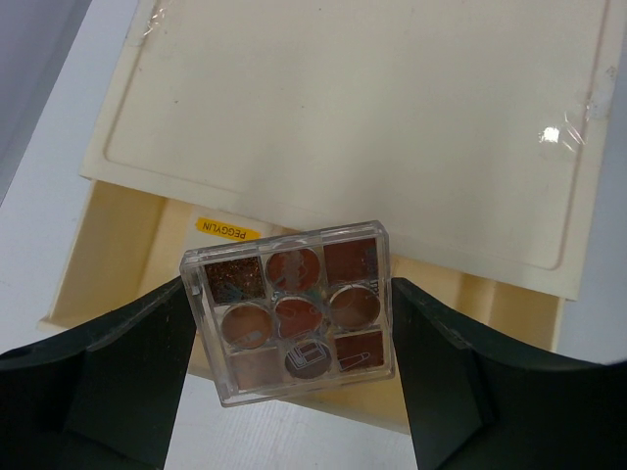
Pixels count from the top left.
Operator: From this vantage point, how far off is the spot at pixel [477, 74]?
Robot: Seen from the camera, the spot at pixel [477, 74] lies at a depth of 17.0 cm.
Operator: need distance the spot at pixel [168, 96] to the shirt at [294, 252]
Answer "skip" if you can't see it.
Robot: skip
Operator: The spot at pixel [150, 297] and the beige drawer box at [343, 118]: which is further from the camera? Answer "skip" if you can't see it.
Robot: Of the spot at pixel [150, 297] and the beige drawer box at [343, 118], the one farther from the camera is the beige drawer box at [343, 118].
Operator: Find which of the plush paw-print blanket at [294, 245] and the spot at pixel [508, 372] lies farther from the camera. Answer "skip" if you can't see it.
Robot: skip
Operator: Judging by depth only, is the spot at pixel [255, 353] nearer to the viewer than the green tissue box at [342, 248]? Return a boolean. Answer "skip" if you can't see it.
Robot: skip
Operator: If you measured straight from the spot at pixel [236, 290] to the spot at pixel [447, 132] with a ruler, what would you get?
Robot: The spot at pixel [447, 132] lies at a distance from the spot at pixel [236, 290] of about 11.3 cm.
